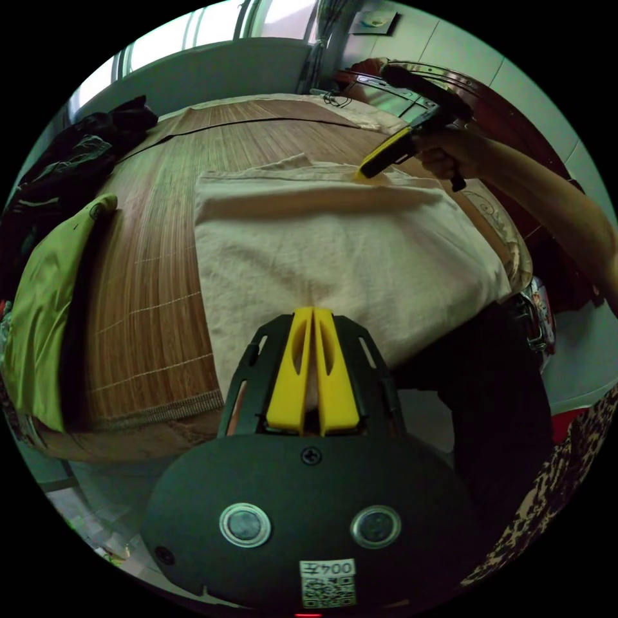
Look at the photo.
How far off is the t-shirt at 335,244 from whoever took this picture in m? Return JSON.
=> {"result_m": 0.401}
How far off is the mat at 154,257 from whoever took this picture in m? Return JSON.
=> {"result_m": 0.317}
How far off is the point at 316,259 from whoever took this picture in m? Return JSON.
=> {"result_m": 0.375}
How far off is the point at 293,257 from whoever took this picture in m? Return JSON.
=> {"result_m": 0.369}
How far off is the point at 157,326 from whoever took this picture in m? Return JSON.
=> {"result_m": 0.274}
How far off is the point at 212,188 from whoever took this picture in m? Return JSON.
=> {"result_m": 0.386}
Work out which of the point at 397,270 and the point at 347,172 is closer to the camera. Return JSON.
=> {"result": "point at 397,270"}
